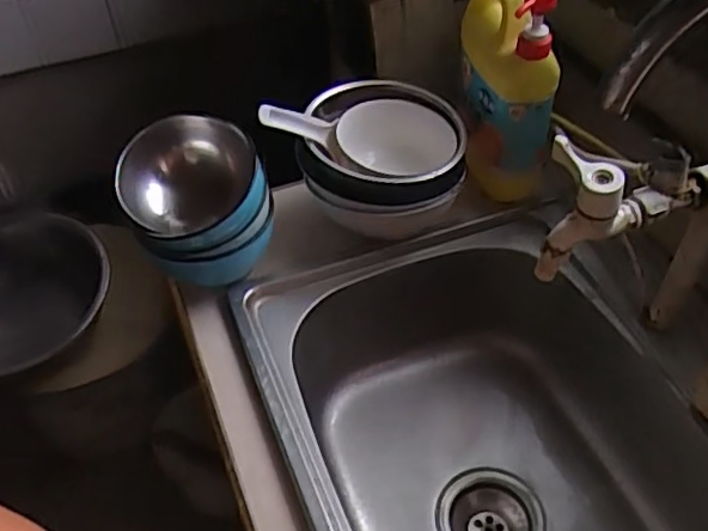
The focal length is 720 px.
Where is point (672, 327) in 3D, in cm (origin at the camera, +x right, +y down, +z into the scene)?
(33.3, 6.4, 74.3)

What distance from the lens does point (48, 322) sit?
1.392m

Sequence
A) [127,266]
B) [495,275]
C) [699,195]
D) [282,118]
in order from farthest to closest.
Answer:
[127,266] > [495,275] > [282,118] > [699,195]

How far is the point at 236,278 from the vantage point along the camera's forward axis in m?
0.741

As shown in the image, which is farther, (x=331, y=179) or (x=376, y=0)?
(x=376, y=0)

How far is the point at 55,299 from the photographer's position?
1411 mm

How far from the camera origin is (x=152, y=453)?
142.2cm

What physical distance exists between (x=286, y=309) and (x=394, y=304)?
127 mm

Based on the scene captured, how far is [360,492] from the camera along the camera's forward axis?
2.554 ft

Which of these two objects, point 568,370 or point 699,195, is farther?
point 568,370

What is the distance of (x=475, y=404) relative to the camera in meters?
0.855

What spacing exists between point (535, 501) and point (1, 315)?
1088 millimetres

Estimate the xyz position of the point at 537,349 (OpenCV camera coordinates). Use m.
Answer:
(0.211, 0.097, 0.823)

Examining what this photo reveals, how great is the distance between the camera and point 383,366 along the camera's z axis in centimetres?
86.6

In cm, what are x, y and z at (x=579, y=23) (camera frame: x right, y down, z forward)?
(31.3, -33.7, 99.5)

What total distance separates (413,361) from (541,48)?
1.276 ft

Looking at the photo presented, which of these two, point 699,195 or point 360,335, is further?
point 360,335

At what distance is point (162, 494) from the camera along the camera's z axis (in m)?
1.429

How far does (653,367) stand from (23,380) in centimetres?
114.0

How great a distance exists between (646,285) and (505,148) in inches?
8.56

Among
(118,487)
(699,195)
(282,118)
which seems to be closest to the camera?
(699,195)

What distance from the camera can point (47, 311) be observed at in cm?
140.3

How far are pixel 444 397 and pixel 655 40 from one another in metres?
0.566
